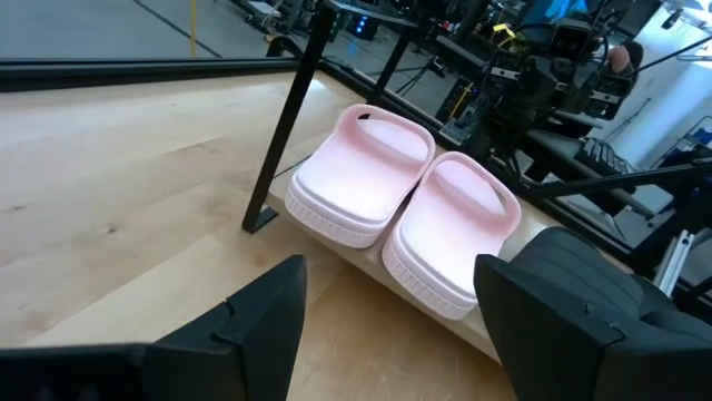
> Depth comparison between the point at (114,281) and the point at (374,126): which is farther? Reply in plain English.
Looking at the point at (114,281) and the point at (374,126), the one further back is the point at (374,126).
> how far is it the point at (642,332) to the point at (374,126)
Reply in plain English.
The actual distance between the point at (642,332) and the point at (374,126) is close to 30.2 centimeters.
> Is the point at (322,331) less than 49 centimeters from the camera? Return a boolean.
true
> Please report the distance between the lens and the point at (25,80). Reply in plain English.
The distance between the lens and the point at (25,80) is 29.6 centimeters.
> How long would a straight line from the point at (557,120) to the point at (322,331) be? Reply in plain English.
The Euclidean distance from the point at (557,120) to the point at (322,331) measures 118.3 centimeters.
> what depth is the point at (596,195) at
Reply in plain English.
From where the picture was taken, the point at (596,195) is about 92.1 centimeters away.
